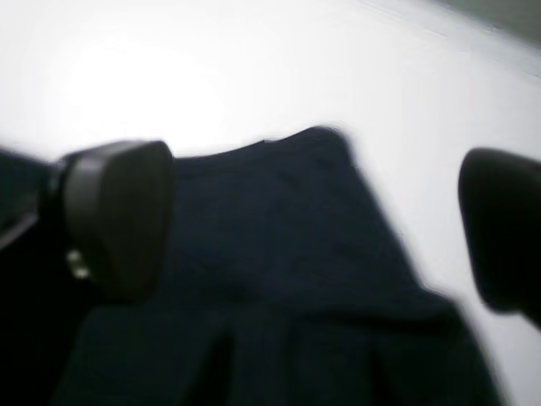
The point at column 306, row 290 vs the point at column 191, row 45: is the first one farther from the camera? -> no
The point at column 173, row 126 vs the point at column 524, row 130: is the first one farther from the camera? -> no
depth of the point at column 359, row 166 -> Somewhere near 13.8 inches.
I need to know if the point at column 436, row 153 is closer than 10 inches to the camera. -> no
Can you tell how far the point at column 49, row 44 is from the camera? -> The point at column 49, row 44 sits about 14.1 inches away.
Determine the distance from the point at column 359, row 166 to the point at column 49, row 44. -> approx 11.4 inches
How much is the distance from the point at column 191, row 45 to the point at column 436, row 153? -> Around 10.2 inches.
